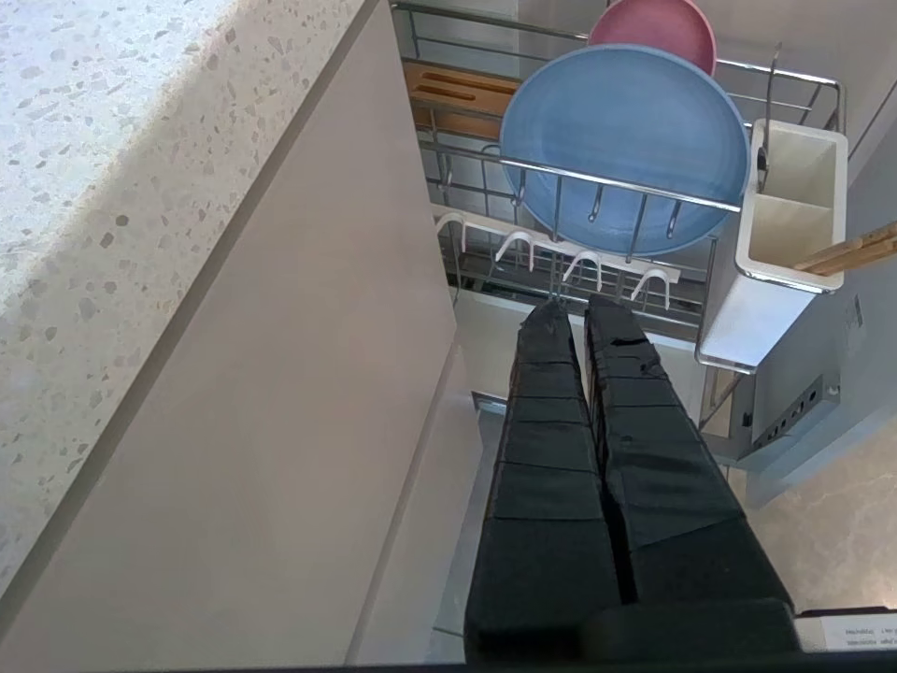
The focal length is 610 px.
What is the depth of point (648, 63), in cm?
42.1
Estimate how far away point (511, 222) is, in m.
0.592
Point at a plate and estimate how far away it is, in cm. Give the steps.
Pixel: (626, 140)
Opposite edges: (500, 125), (747, 172)
Size in the image = sqrt((747 - 500)**2 + (172 - 125)**2) = 251 px
Actual size ~ 19.9 cm
Distance = focal length * actual size / size in the image = 610 * 19.9 / 251 = 48.4 cm
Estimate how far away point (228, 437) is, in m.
0.215
